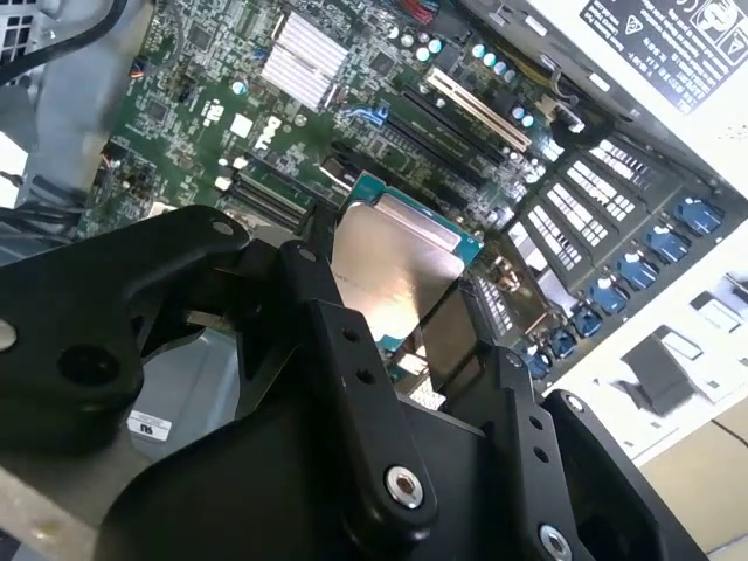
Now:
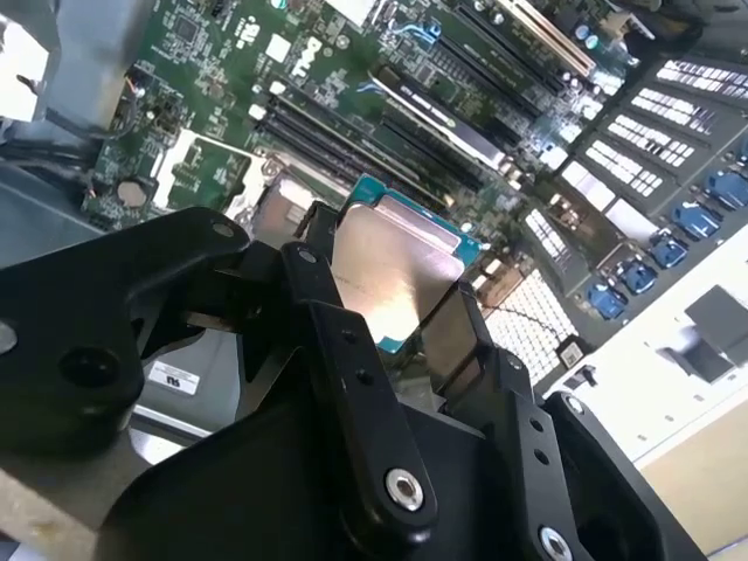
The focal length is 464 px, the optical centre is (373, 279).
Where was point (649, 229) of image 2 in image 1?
[570, 301]
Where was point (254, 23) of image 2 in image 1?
[218, 105]
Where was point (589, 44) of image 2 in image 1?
[525, 123]
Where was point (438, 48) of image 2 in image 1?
[388, 126]
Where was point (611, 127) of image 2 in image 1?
[550, 194]
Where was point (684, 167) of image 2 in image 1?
[598, 248]
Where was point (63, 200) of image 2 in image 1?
hidden
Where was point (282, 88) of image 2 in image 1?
[244, 163]
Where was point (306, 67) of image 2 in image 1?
[268, 141]
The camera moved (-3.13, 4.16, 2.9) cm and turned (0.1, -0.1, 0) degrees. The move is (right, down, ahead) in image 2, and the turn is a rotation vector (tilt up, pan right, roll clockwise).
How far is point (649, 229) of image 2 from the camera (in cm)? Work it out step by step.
Same point in image 1: (570, 301)
Lens distortion: small
Corrected for the turn = (570, 301) rotated by (-0.1, 0.1, 0) degrees = (571, 302)
Parallax in x = 571 - 649 = -78 px
Pixels from centre = 571 - 373 = 198 px
Depth = (focal length * move right - pixels from centre * move ahead) / parallax = (464 * (-3.13) - 198 * 2.9) / (-78) = (-1452.32 - 574.2) / (-78) = -2026.52 / (-78) = 26.0 cm
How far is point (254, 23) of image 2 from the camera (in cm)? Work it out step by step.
Same point in image 1: (218, 105)
Lens distortion: small
Corrected for the turn = (218, 105) rotated by (-0.1, 0.1, 0) degrees = (219, 106)
Parallax in y = 106 - 23 = 83 px
Pixels from centre = 106 - 279 = -173 px
Depth = (focal length * move down - pixels from centre * move ahead) / parallax = (464 * 4.16 - (-173) * 2.9) / 83 = (1930.24 - (-501.7)) / 83 = 2431.94 / 83 = 29.3 cm
